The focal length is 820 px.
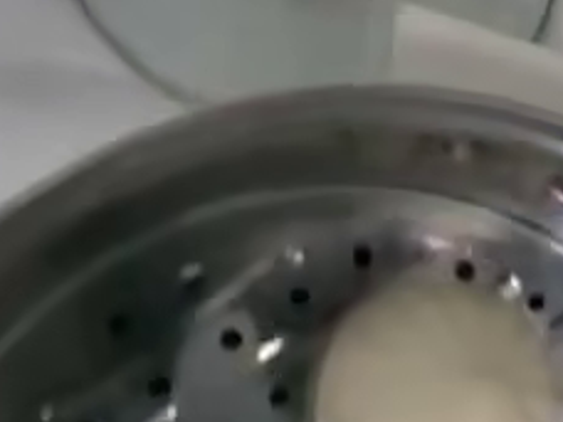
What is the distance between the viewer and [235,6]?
0.438m

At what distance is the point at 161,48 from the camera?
0.431 m

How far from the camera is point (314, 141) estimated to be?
0.263 meters

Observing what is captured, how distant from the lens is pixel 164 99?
42.5 cm

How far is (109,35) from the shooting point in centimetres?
43.1

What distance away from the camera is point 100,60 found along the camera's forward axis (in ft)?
1.406

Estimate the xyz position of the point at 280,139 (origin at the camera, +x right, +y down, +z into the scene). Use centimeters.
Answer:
(0.1, -2.2, 26.1)

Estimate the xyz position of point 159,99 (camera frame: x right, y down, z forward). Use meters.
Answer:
(-0.057, -0.053, 0.425)

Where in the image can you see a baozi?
(438, 410)

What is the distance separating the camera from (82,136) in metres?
0.416

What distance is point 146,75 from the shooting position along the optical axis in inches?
16.82
